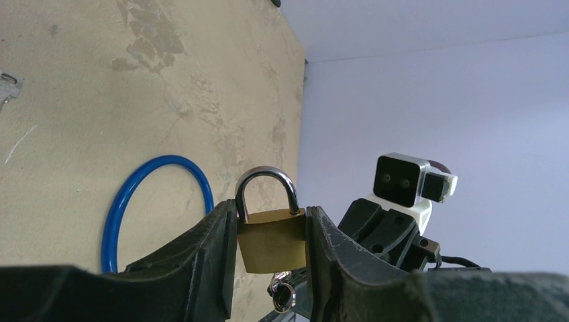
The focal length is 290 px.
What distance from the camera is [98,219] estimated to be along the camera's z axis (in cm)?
27.6

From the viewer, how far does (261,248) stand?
0.146m

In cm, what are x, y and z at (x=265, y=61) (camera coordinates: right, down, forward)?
(-5.1, -21.9, 61.7)

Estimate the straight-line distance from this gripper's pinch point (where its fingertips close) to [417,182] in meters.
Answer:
0.155

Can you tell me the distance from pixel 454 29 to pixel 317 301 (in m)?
0.823

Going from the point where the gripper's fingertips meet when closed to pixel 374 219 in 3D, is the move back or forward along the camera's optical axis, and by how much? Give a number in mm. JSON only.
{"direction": "forward", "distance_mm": 83}

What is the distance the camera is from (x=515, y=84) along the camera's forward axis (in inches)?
27.60

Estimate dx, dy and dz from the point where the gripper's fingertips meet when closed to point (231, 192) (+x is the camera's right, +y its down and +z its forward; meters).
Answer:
(-0.092, 0.026, 0.353)

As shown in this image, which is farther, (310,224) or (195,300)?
(310,224)

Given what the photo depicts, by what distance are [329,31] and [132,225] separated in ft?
2.195

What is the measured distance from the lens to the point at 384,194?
268 mm

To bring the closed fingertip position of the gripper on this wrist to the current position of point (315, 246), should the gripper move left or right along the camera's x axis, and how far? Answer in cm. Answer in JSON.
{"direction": "right", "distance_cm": 1.7}

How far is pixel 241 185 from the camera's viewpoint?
0.139 m

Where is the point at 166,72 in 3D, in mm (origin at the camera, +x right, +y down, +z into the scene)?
(-152, -113, 355)

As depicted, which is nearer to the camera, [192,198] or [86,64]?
[86,64]

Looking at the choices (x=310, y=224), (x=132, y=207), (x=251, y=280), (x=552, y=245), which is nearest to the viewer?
(x=310, y=224)

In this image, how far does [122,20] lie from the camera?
297 millimetres

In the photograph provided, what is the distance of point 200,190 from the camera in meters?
0.420

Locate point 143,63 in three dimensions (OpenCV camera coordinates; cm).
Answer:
(-16.4, -11.3, 32.2)

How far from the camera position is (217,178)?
18.02 inches

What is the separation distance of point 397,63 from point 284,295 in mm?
822

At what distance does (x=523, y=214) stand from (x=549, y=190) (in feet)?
0.252

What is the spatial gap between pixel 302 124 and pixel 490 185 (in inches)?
20.27

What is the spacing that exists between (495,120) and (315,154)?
1.528ft

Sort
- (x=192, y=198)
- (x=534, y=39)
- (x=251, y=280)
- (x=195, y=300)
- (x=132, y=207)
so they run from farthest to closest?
(x=534, y=39)
(x=251, y=280)
(x=192, y=198)
(x=132, y=207)
(x=195, y=300)

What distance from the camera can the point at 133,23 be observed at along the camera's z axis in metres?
0.310

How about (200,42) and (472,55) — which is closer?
(200,42)
